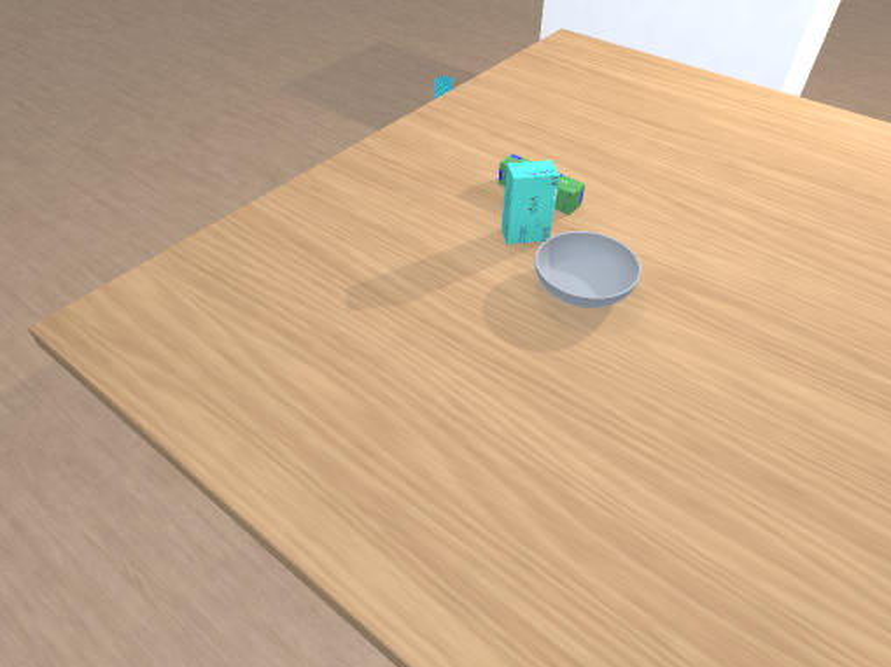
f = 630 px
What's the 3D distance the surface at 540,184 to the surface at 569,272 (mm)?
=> 109 millimeters
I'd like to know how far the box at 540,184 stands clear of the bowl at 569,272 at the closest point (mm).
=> 31 millimeters
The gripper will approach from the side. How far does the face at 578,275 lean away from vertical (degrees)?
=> 90 degrees
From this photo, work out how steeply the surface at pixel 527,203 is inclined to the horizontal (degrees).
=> 90 degrees
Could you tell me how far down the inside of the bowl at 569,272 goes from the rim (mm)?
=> 29 millimeters
